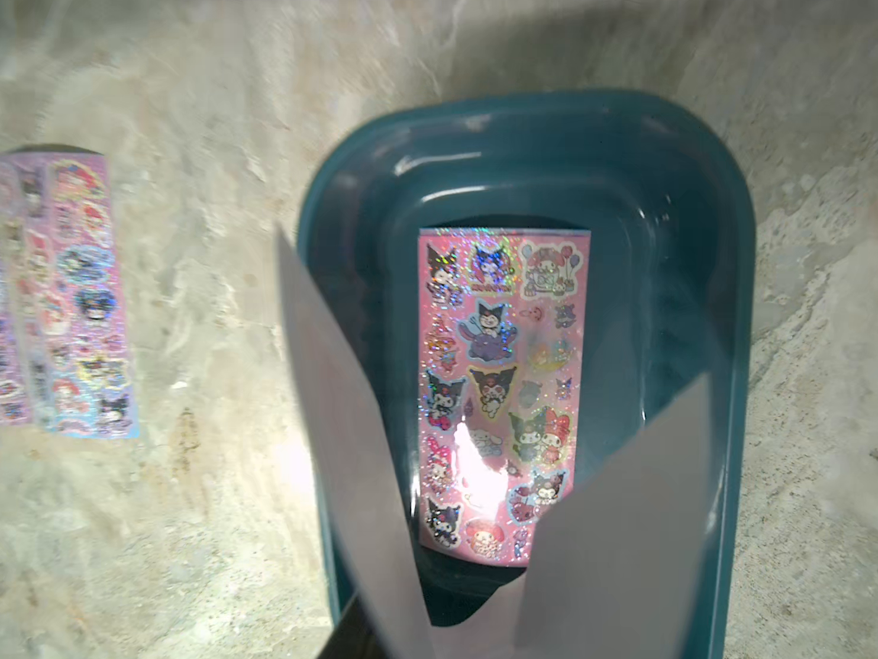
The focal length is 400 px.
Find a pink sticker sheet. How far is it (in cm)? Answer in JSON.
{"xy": [500, 280], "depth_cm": 20.4}
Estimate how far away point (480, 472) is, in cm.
22.5
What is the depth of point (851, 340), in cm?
19.4
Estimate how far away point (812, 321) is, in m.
0.20
